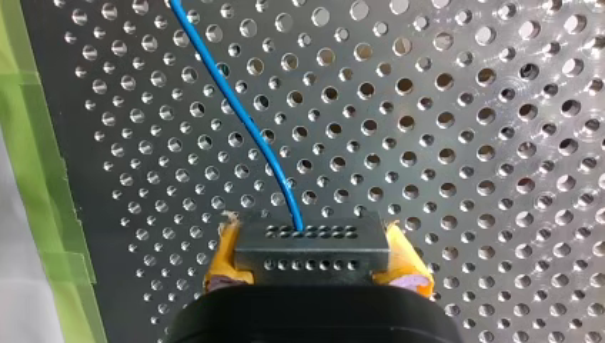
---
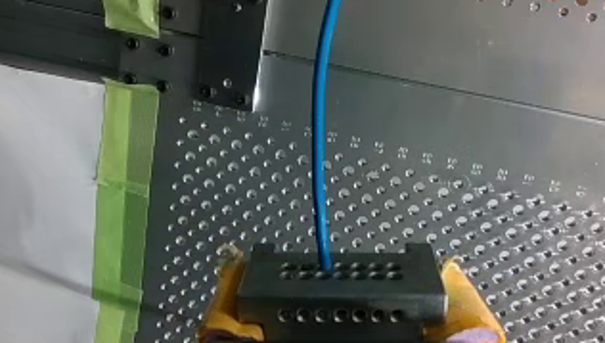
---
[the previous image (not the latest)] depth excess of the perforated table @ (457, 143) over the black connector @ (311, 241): 5 inches
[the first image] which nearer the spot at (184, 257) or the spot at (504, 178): the spot at (504, 178)
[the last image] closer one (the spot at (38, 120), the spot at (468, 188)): the spot at (468, 188)
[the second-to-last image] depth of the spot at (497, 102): 9 inches
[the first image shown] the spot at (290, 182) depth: 10 inches
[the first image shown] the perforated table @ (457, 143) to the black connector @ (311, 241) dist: 6 inches
